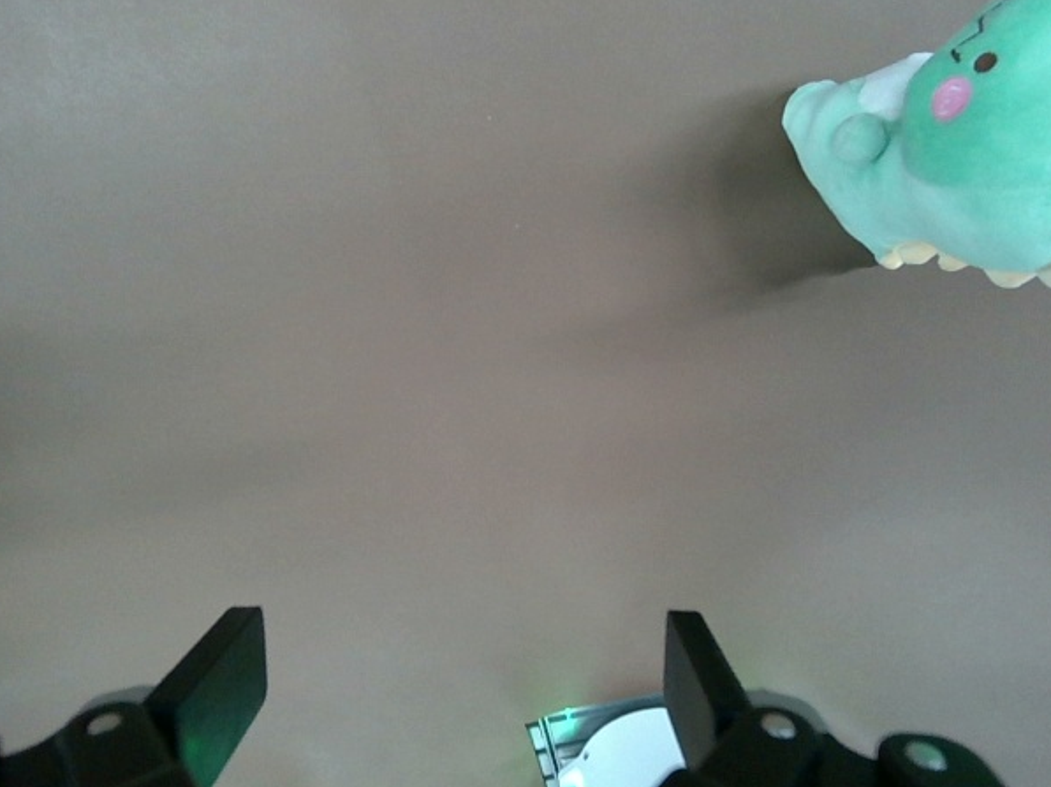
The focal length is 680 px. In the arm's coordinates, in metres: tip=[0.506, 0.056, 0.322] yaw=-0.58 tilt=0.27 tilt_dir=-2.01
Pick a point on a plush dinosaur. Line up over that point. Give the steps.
Plush dinosaur: pixel (940, 155)
Spot straight below the gripper: (475, 288)
Error right in the image ≈ 0.214 m
Error up in the image ≈ 0.093 m
Image right, in the arm's axes = (cos(yaw), sin(yaw)) = (cos(-0.58), sin(-0.58)) = (0.836, -0.548)
Image up, in the arm's axes = (-sin(yaw), cos(yaw)) = (0.548, 0.836)
Move = error right · image right + error up · image up = 0.214 · (0.836, -0.548) + 0.093 · (0.548, 0.836) = (0.230, -0.040) m
Goal = tip + move = (0.506, 0.056) + (0.230, -0.040) = (0.736, 0.016) m
Length of the move = √(0.230² + (-0.040)²) = 0.233 m
Lined up before moving (within 0.02 m)? 0.233 ≥ 0.02, so no
